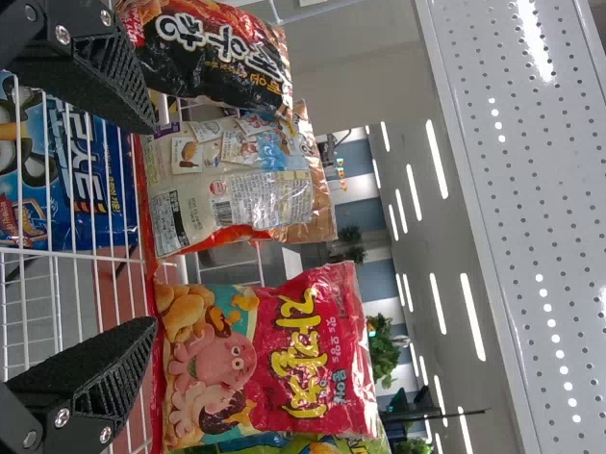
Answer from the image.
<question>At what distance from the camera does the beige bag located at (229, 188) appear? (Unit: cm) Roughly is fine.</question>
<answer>Approximately 38 centimetres.</answer>
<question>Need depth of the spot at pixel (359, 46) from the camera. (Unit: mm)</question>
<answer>Approximately 1558 millimetres.</answer>
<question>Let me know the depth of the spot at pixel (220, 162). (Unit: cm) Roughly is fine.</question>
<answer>Approximately 38 centimetres.</answer>
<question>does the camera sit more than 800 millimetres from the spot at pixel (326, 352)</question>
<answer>Nope.</answer>
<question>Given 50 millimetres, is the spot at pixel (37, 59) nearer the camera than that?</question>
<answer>Nope.</answer>
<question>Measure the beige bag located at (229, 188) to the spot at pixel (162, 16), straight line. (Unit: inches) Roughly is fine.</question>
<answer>Approximately 7 inches.</answer>
